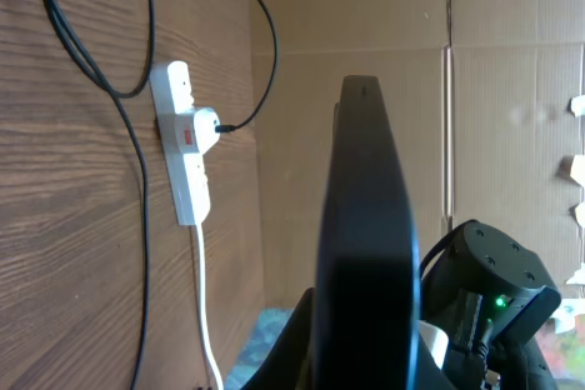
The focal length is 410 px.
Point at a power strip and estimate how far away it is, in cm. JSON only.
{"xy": [189, 123], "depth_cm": 46.2}
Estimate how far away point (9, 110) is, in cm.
27.0
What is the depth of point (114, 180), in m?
0.39
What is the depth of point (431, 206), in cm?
92.9
